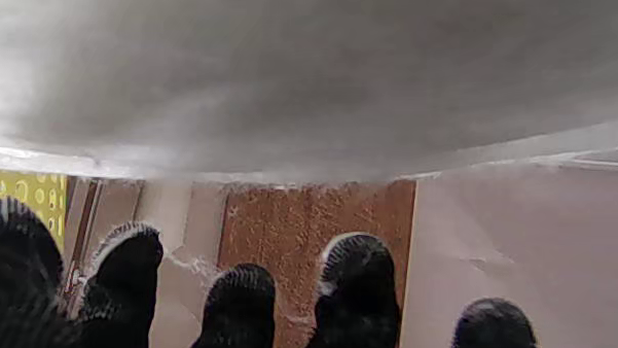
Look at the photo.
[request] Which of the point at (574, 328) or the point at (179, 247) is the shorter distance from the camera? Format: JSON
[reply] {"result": "point at (574, 328)"}
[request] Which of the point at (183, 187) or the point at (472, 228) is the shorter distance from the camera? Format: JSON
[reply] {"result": "point at (472, 228)"}
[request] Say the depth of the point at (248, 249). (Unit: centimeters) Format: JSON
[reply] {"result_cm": 49.2}
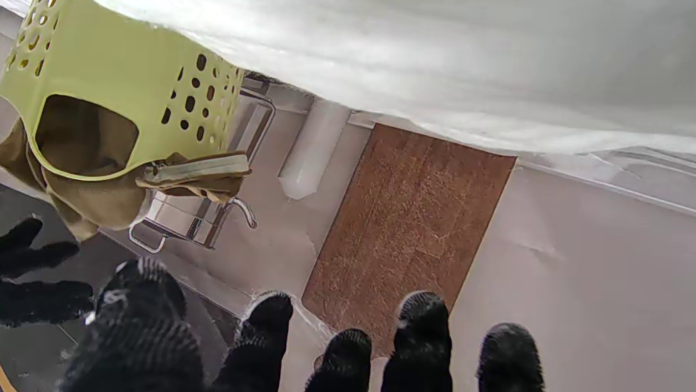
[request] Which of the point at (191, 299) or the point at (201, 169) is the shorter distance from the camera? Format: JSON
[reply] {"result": "point at (201, 169)"}
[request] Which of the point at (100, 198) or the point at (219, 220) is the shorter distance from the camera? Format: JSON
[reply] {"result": "point at (100, 198)"}
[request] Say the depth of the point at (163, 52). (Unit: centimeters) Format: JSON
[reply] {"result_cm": 30.2}
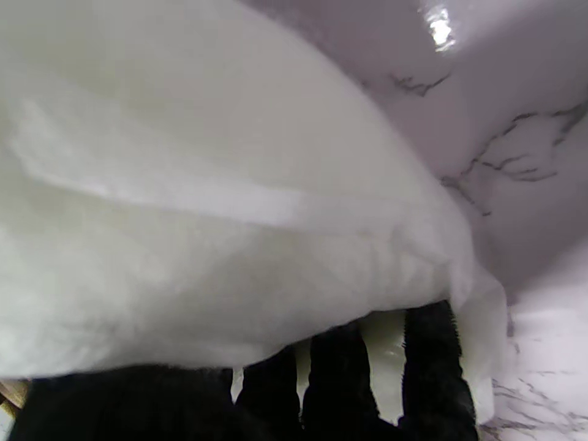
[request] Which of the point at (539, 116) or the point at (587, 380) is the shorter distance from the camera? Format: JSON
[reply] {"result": "point at (539, 116)"}
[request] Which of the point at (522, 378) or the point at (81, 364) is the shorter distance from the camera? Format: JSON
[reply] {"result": "point at (81, 364)"}
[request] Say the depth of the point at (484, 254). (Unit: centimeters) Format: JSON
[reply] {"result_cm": 13.7}
